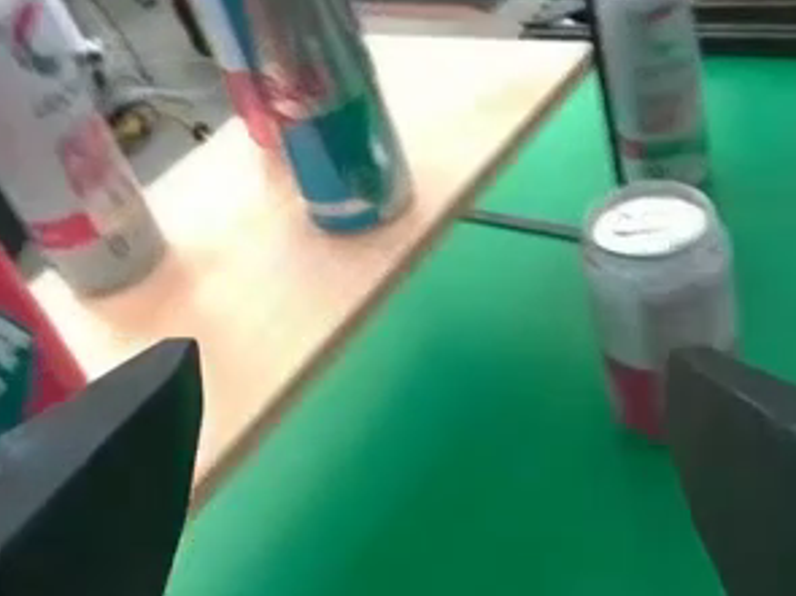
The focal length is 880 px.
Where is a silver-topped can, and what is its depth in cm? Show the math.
Location: (643, 1)
Endpoints: (609, 78), (699, 61)
Size in the image = sqrt((699 - 609)**2 + (78 - 61)**2) = 92 px
Actual size ~ 5.8 cm
Depth = focal length * actual size / size in the image = 880 * 5.8 / 92 = 55.5 cm
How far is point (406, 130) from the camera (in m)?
0.474
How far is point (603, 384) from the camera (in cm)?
48.3
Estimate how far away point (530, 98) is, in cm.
45.9
